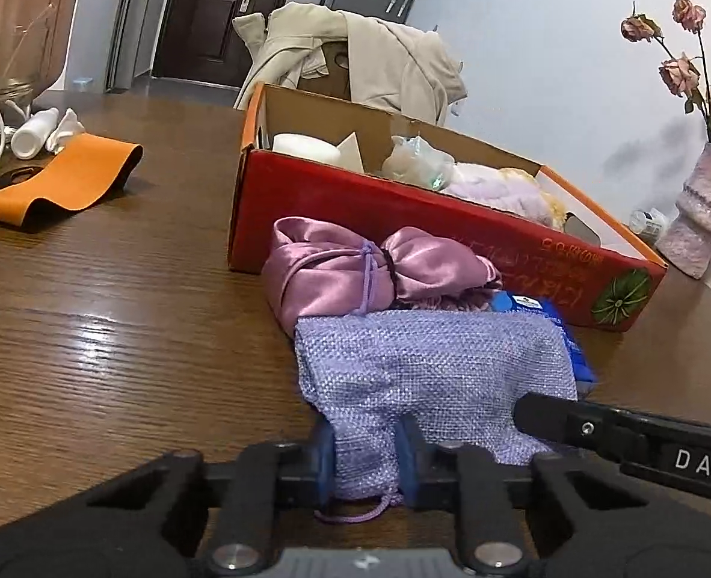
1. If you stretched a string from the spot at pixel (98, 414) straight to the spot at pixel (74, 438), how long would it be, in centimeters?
1.4 cm
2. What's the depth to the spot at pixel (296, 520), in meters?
0.134 m
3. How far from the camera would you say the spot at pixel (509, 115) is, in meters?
1.425 m
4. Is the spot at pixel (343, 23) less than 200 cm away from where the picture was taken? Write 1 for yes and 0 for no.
1
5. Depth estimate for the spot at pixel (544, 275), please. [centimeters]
27.5 cm
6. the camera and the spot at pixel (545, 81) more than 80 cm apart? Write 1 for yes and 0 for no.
1
